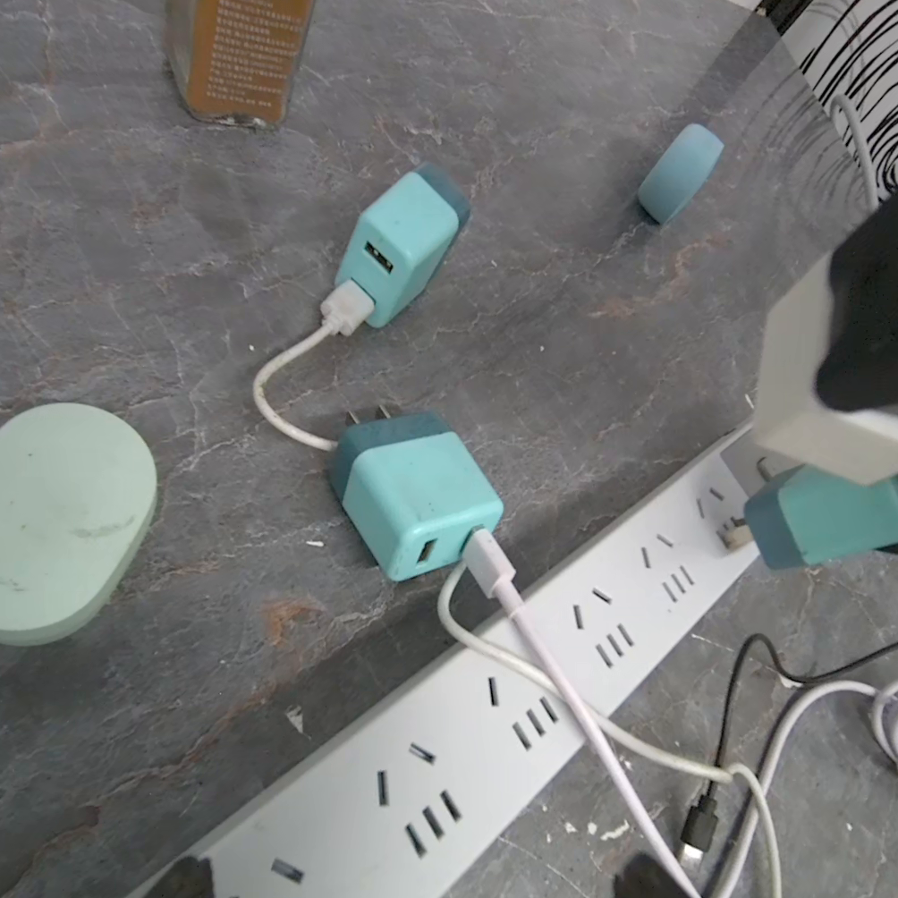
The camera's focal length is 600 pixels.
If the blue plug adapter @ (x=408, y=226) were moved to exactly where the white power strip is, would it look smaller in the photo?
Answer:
no
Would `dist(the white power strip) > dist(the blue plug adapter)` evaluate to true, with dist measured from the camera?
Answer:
no
